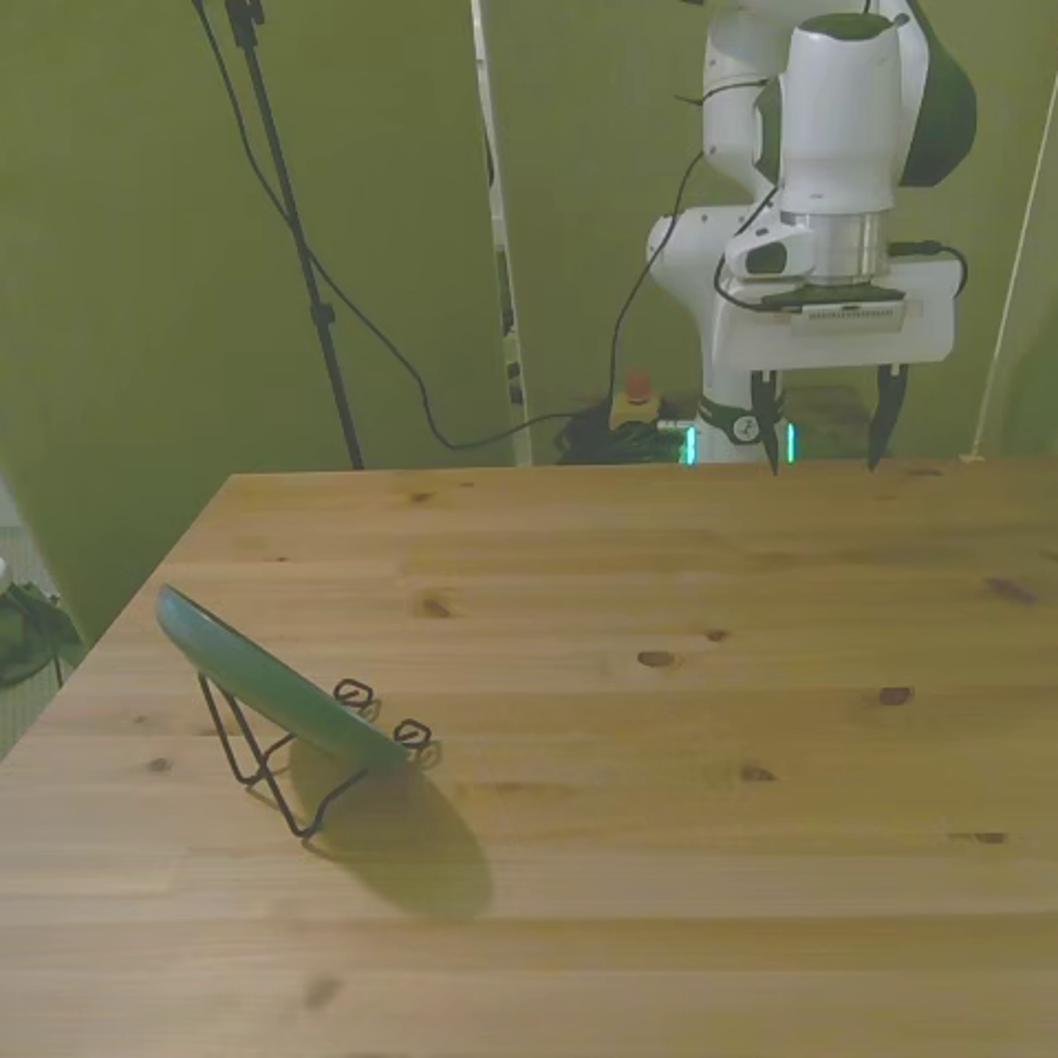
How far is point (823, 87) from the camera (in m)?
0.597
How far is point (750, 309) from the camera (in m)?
0.689
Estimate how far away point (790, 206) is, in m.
0.653
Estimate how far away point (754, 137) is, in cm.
69.3
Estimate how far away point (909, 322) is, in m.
0.690
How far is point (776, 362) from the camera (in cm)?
70.8
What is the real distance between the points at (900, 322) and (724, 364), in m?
0.144
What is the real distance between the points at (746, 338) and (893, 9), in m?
0.321
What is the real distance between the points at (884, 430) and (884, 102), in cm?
26.0
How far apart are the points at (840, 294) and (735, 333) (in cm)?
8.7
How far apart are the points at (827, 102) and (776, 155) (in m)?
0.077
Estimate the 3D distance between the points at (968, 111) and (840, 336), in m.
0.200
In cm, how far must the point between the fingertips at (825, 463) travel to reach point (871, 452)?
4.2
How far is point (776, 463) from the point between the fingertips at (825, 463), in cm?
4.7
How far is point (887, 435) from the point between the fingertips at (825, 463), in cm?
5.9
